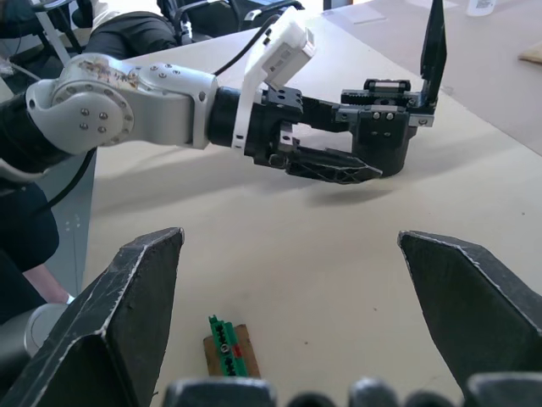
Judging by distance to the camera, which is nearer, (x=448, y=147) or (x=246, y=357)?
(x=246, y=357)

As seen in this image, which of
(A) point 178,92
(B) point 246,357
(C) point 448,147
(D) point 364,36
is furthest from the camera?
(D) point 364,36

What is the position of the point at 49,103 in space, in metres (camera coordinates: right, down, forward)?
(-0.152, -0.065, 0.225)

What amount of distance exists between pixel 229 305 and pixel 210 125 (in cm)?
13.3

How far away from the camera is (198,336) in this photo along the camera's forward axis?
0.205 metres

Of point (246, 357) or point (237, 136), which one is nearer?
point (246, 357)

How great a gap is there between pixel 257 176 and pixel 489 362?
0.254 m

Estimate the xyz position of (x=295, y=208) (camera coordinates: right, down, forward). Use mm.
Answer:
(19, 7, 275)

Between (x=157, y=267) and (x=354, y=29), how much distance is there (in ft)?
1.912

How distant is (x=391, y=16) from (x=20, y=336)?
27.80 inches

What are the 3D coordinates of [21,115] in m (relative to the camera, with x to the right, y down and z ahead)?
(-0.173, -0.058, 0.227)

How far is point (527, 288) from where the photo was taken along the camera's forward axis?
6.5cm

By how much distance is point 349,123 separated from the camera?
0.889 feet

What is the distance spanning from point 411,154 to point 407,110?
0.064 m

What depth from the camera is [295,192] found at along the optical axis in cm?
28.7

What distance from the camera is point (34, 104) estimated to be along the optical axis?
0.224 m

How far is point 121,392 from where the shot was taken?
62mm

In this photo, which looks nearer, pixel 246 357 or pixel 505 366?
pixel 505 366

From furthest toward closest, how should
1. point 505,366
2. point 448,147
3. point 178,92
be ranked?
point 448,147, point 178,92, point 505,366

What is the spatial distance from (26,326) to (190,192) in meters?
0.253

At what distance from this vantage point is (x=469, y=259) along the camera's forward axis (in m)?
0.072

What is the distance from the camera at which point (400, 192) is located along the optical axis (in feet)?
0.895

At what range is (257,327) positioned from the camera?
0.205m
